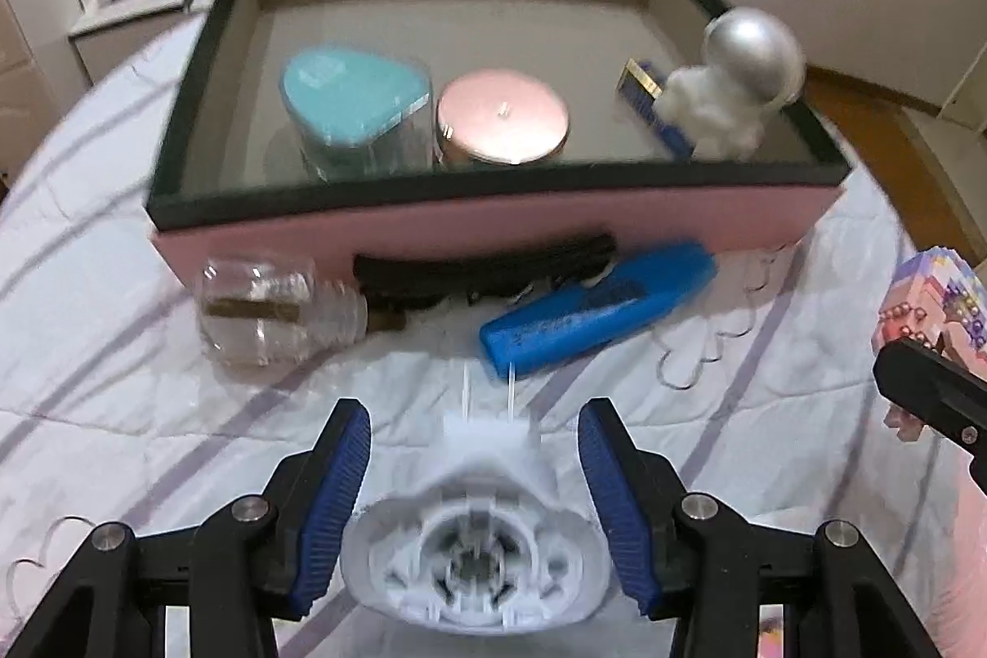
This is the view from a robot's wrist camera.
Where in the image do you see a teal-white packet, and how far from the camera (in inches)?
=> I can't tell, because I don't see any teal-white packet.
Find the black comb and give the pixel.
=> <481, 266>
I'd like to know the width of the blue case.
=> ~1 inch
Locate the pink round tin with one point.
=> <501, 122>
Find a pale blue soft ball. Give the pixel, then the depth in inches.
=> I can't tell, because I don't see any pale blue soft ball.
